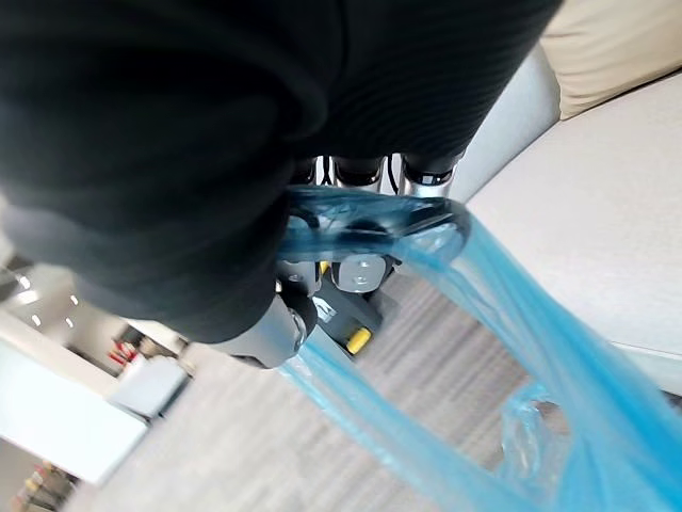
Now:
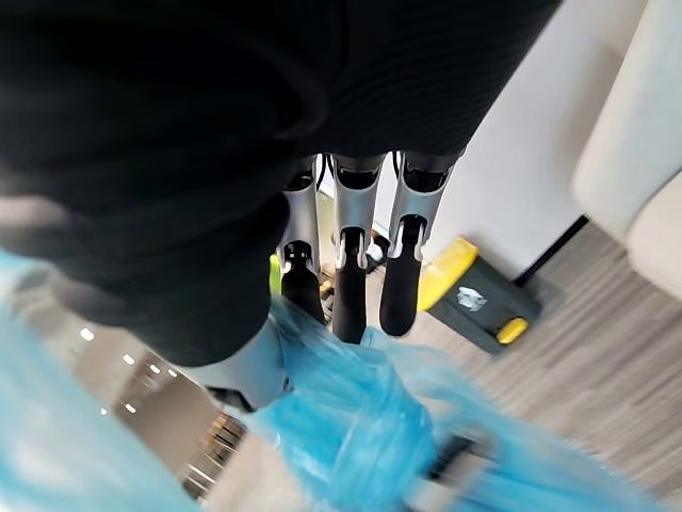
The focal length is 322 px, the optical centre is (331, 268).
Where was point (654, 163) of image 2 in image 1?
[463, 184]
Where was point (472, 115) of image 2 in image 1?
on the gripper
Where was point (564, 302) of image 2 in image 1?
[398, 313]
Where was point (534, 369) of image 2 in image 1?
[373, 376]
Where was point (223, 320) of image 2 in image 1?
on the gripper
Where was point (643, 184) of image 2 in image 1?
[454, 201]
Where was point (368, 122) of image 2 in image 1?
on the gripper
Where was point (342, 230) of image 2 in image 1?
moved
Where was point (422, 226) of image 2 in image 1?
moved
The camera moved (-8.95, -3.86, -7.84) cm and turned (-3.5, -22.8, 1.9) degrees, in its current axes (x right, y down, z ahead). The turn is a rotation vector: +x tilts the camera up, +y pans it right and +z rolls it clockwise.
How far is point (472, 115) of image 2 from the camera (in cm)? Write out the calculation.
In image 1: it moves with the camera, so can't triangulate
Depth ≈ 6.7 cm
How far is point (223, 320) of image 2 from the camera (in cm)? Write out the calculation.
In image 1: it moves with the camera, so can't triangulate
Depth ≈ 7.2 cm
